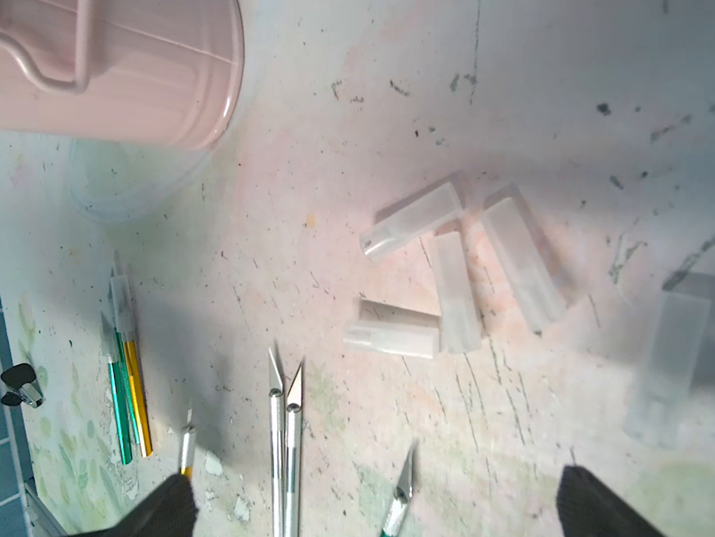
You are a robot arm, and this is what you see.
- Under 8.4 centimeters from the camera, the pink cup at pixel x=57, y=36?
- no
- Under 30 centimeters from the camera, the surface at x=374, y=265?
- yes
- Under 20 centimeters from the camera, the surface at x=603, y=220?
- yes
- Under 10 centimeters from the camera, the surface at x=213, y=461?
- no
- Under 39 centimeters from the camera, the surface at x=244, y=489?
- yes
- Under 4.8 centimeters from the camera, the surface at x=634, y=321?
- no
